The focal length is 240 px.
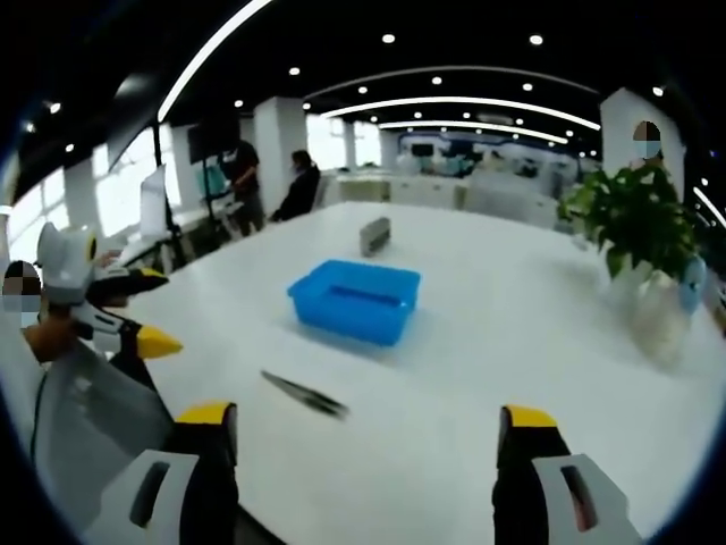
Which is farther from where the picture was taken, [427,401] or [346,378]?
[346,378]

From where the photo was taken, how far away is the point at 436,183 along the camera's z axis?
2.375m

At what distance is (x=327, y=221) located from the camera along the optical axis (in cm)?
91.0

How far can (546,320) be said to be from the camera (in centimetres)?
31.9

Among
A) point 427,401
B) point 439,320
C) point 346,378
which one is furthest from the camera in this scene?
point 439,320

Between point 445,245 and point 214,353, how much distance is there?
0.580m

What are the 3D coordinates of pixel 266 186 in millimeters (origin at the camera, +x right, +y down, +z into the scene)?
(-1698, -1768, 3600)

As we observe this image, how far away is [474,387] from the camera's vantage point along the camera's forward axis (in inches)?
9.32

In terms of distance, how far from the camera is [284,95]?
292.7 centimetres

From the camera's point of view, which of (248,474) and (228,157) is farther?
(228,157)

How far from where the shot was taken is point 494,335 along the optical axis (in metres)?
0.307

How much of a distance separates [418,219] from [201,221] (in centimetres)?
185.1

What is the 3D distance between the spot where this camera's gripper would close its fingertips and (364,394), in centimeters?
12.9

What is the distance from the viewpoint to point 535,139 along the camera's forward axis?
3.467 metres

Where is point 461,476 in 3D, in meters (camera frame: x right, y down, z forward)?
(0.083, 0.161, 0.151)

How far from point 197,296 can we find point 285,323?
271 millimetres

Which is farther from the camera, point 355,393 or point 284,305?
point 284,305

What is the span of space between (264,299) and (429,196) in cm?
247.7

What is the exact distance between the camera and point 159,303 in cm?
43.4

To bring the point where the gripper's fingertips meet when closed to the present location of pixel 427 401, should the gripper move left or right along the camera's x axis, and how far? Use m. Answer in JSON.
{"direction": "right", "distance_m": 0.061}

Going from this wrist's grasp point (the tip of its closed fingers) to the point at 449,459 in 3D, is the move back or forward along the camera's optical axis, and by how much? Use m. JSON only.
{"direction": "forward", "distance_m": 0.043}

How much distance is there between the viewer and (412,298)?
315 millimetres

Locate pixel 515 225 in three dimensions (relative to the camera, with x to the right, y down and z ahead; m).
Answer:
(0.609, -0.264, 0.819)

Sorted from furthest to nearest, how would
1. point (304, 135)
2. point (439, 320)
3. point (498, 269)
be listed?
point (304, 135) → point (498, 269) → point (439, 320)

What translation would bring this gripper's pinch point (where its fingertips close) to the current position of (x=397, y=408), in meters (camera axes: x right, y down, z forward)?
(0.029, 0.059, 0.101)

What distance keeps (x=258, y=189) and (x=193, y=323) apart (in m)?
2.435

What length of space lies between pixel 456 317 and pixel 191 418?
1.156 ft
